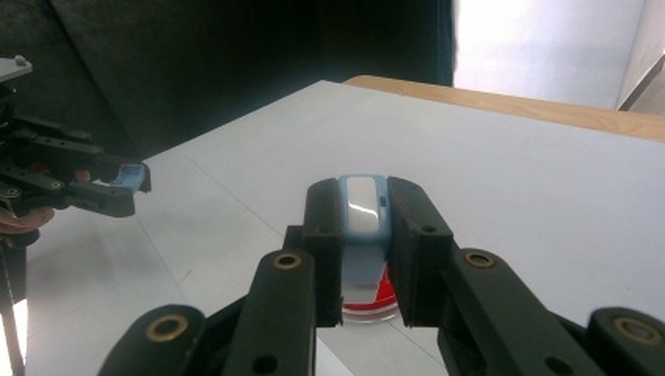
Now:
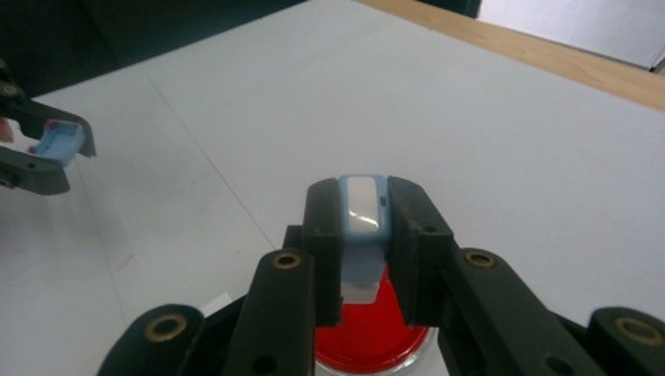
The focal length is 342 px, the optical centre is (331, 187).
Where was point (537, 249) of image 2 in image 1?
[496, 225]
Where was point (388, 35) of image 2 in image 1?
[370, 103]
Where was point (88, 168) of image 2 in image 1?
[146, 219]
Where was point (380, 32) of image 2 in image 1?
[364, 101]
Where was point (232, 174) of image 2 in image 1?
[261, 210]
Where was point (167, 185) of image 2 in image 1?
[210, 224]
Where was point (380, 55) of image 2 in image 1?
[366, 117]
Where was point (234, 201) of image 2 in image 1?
[265, 227]
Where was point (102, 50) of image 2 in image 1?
[130, 151]
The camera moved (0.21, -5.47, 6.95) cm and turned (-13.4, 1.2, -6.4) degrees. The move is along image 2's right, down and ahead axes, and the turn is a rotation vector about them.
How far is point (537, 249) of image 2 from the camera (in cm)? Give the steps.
In image 1: (496, 225)
Lens distortion: small
Corrected for the turn = (496, 225) rotated by (13.4, -1.2, 6.4) degrees = (486, 162)
Disparity in y = 162 - 249 = -87 px
Pixels from centre = 162 - 187 = -25 px
Depth = (focal length * move down - pixels from centre * move ahead) / disparity = (342 * (-5.47) - (-25) * 6.95) / (-87) = (-1870.74 - (-173.75)) / (-87) = -1696.99 / (-87) = 19.5 cm
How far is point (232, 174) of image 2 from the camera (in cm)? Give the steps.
In image 1: (261, 210)
Lens distortion: small
Corrected for the turn = (261, 210) rotated by (13.4, -1.2, 6.4) degrees = (255, 121)
Disparity in y = 121 - 174 = -53 px
Pixels from centre = 121 - 187 = -66 px
Depth = (focal length * move down - pixels from centre * move ahead) / disparity = (342 * (-5.47) - (-66) * 6.95) / (-53) = (-1870.74 - (-458.7)) / (-53) = -1412.04 / (-53) = 26.6 cm
